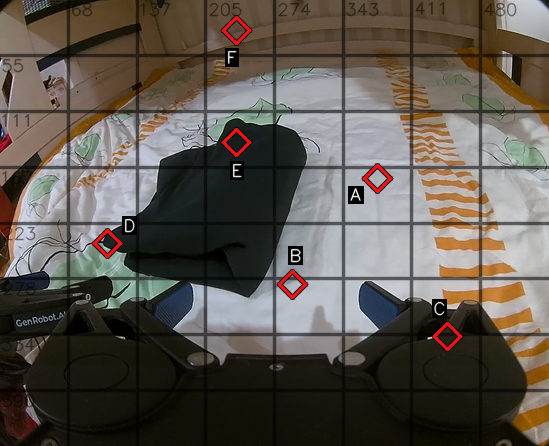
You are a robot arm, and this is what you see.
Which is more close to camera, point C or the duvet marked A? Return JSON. {"answer": "point C"}
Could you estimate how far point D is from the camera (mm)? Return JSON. {"answer_mm": 253}
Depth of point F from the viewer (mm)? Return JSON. {"answer_mm": 1049}
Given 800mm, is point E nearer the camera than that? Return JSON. {"answer": true}
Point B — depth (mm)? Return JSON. {"answer_mm": 233}
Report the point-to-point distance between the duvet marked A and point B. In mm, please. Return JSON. {"answer_mm": 191}
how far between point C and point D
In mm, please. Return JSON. {"answer_mm": 316}
